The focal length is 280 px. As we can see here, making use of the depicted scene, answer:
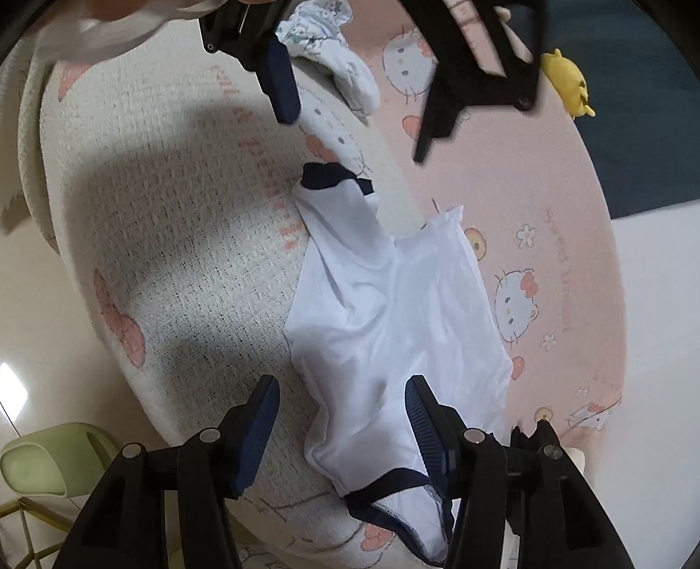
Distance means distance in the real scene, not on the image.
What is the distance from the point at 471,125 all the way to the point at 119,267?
0.630 meters

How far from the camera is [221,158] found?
0.134 meters

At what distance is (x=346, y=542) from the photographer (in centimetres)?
12.0

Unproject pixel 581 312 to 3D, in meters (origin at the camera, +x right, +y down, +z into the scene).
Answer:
(0.610, 0.057, 0.559)

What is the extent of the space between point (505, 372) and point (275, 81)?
580 millimetres

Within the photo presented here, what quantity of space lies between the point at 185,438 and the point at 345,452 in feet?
0.269

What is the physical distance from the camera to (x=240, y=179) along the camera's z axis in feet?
0.463

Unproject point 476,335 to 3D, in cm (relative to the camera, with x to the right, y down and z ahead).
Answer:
(19.3, 7.5, 39.6)

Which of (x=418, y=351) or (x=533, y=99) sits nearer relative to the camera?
(x=533, y=99)

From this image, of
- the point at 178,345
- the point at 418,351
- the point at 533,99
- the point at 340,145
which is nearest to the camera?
the point at 533,99

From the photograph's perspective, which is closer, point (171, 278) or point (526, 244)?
point (171, 278)

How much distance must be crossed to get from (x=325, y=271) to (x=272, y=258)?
0.039 meters

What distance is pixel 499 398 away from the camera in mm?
422

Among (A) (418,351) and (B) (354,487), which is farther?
(A) (418,351)

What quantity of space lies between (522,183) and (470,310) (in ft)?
1.079

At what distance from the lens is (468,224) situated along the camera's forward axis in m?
0.510

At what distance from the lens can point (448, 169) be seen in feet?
1.665

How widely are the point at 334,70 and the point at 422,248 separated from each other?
0.757ft

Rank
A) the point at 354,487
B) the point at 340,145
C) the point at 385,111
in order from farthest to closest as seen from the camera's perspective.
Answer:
the point at 385,111 → the point at 340,145 → the point at 354,487

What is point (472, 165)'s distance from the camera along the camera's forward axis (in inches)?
19.90

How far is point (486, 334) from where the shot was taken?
1.476 feet

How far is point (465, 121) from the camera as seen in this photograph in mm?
493

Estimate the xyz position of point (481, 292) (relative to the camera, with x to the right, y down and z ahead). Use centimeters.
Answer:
(25.1, 1.1, 49.9)
